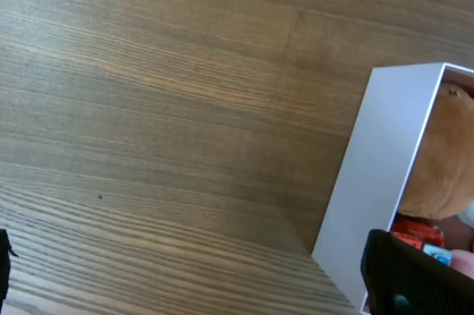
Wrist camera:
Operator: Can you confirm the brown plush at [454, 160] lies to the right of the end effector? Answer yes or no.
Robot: yes
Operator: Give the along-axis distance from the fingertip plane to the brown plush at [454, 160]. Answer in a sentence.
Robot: Along the tool axis, the brown plush at [454, 160] sits beyond the tool tip by 154 mm.
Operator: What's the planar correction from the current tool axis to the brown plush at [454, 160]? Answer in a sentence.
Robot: To line the gripper up with the brown plush at [454, 160] in its own frame, it should move 193 mm right and 72 mm down.
